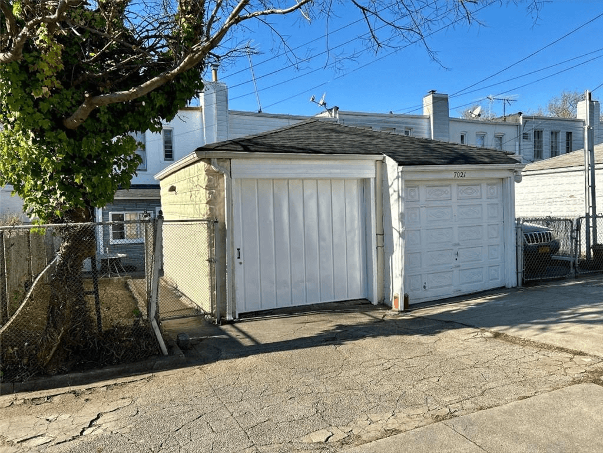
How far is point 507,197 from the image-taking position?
1055cm

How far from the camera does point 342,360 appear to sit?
6215 mm

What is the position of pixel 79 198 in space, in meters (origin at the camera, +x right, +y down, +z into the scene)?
(-2.82, -0.36, 6.26)

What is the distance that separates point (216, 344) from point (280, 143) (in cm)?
390

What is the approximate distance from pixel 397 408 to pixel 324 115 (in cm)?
1804

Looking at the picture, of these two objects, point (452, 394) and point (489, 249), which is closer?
point (452, 394)

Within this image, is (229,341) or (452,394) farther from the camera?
(229,341)

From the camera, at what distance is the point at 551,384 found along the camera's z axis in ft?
16.9

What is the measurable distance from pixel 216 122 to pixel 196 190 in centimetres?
968

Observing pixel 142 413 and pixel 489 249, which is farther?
pixel 489 249

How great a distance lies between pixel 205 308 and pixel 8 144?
4.28 m

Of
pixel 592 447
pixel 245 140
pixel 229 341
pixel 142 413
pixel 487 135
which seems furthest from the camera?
pixel 487 135

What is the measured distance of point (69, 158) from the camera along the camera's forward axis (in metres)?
6.16

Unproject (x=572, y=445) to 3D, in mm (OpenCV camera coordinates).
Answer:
(2120, 1710, 3846)

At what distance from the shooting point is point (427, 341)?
22.9 ft

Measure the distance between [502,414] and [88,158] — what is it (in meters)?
5.58

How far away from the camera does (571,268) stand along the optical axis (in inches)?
472

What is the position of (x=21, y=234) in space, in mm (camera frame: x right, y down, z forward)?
(-5848, 166, 10273)

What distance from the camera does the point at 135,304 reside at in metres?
9.91

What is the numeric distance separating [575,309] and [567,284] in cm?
290

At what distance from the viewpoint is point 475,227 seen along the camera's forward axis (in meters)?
10.2

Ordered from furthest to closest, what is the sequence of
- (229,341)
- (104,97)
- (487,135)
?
(487,135) → (229,341) → (104,97)

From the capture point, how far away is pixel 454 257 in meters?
9.95
